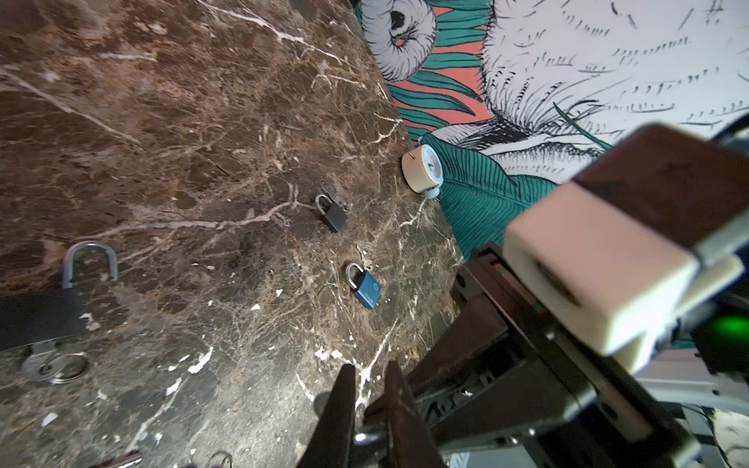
Test item: indicate whether the lock at (334, 217) is located left or right of the gripper. left
Ignoring left-right and up-down, how far ahead of the fingers along the gripper's axis is the lock at (334, 217), in cm? Just the number. 26.0
Estimate how much forward motion is left before the fingertips draw level with the blue padlock. Report lengths in cm. Just the number. 22.1
